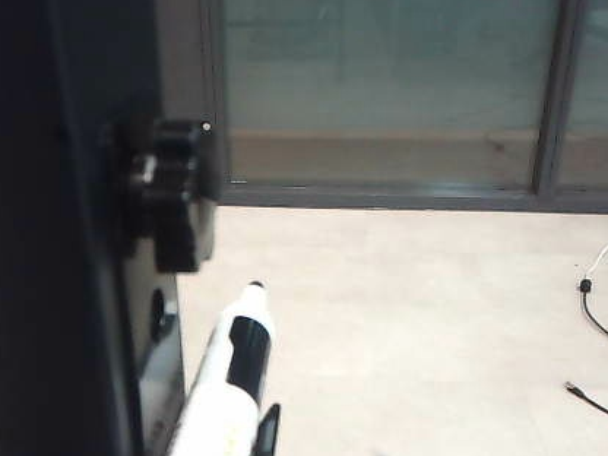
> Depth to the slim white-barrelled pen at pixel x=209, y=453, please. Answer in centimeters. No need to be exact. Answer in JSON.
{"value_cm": 11}
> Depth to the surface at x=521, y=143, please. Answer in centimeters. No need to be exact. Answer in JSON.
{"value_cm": 215}
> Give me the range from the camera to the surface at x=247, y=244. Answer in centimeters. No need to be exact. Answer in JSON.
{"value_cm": 200}
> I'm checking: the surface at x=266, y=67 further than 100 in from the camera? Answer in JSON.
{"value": false}
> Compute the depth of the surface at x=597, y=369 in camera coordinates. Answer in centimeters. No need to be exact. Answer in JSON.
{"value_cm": 149}
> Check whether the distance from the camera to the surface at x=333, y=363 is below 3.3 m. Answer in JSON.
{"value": true}
